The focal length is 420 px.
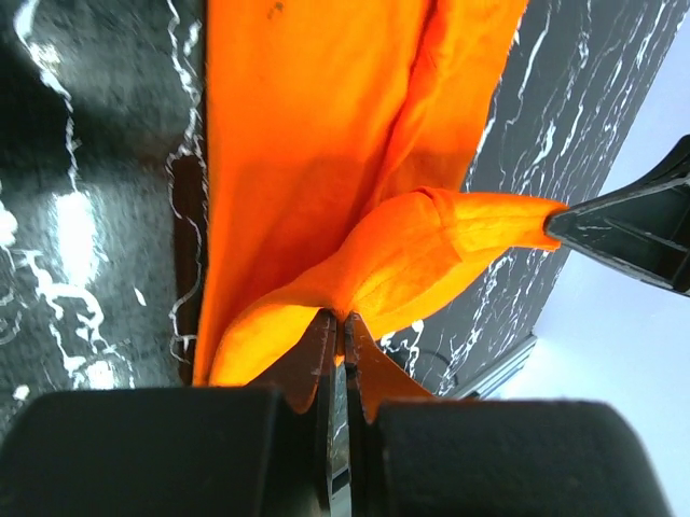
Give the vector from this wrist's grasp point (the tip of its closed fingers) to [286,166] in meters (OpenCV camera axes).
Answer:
(-0.027, -0.065, 0.050)

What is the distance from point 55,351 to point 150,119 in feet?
0.347

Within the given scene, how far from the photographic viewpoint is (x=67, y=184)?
0.149 m

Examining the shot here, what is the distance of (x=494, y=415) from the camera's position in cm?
3.2

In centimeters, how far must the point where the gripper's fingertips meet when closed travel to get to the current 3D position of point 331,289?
1.2

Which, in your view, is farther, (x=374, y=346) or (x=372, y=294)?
(x=372, y=294)

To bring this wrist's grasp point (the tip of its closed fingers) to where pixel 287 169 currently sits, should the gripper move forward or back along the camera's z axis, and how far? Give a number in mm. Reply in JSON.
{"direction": "forward", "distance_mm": 51}

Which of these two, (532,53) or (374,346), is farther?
(532,53)

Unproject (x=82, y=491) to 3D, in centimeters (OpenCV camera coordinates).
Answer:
(-1.8, 1.6, 2.9)

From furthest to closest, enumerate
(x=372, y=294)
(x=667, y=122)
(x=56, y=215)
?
(x=667, y=122) > (x=372, y=294) > (x=56, y=215)

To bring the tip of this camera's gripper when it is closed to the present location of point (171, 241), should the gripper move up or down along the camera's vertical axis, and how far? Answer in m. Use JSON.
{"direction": "up", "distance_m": 0.029}

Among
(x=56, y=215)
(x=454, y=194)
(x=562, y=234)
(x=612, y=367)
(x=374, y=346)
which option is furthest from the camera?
(x=612, y=367)

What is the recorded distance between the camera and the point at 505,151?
0.357 metres

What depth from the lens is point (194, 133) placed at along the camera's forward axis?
0.171 metres

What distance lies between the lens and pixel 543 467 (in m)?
0.030

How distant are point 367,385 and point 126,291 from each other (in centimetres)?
14.6

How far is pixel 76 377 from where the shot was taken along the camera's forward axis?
188 millimetres

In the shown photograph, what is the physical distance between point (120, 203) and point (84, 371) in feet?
0.271

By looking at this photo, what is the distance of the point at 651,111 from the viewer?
1.902ft

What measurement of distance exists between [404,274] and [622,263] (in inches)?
5.92

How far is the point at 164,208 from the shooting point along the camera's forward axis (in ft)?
0.583

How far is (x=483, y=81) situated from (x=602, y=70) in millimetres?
237

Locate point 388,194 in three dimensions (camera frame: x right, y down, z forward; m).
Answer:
(0.024, -0.040, 0.246)

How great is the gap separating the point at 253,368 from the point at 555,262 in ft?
1.853

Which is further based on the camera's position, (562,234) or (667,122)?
(667,122)

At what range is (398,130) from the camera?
0.764 feet

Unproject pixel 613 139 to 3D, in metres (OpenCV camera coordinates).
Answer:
(0.349, -0.161, 0.542)
